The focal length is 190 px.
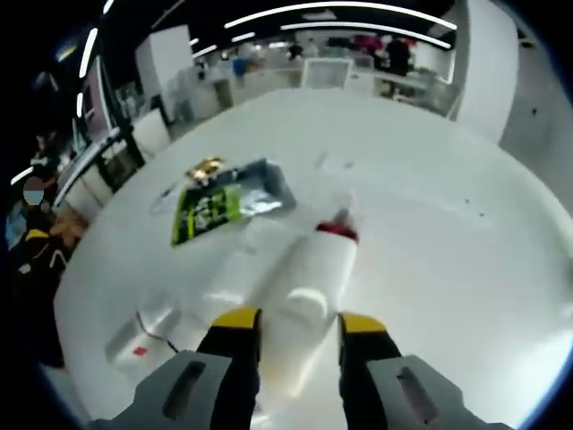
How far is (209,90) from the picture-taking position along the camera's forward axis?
2.29 m

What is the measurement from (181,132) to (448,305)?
3.50m

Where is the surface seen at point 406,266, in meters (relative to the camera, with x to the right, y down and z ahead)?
(0.105, 0.042, 0.160)

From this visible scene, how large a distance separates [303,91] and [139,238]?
0.77 meters

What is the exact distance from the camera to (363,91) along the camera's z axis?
5.292 ft

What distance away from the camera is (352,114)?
1.407 ft

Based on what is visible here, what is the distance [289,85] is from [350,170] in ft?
7.64

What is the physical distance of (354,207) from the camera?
21.2 cm

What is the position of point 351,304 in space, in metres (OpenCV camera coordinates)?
(0.045, 0.067, 0.144)

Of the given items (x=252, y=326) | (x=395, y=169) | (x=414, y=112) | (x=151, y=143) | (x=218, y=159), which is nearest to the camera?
(x=252, y=326)

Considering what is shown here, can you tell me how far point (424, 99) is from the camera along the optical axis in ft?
4.20

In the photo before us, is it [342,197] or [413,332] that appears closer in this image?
[413,332]

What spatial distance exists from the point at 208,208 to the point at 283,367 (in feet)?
0.67

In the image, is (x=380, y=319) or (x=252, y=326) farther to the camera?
(x=380, y=319)

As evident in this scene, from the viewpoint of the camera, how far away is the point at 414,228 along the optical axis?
0.19m

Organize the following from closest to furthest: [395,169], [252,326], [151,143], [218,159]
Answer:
[252,326] → [395,169] → [218,159] → [151,143]

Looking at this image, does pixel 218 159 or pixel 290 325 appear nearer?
pixel 290 325

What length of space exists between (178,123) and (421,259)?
419.3 centimetres

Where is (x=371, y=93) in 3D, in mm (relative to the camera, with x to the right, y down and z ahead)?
(809, -1429, 1615)

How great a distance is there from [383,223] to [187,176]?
0.32 metres

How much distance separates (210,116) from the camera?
2668 mm

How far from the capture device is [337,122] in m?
0.39

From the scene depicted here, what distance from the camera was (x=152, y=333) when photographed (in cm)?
11.2
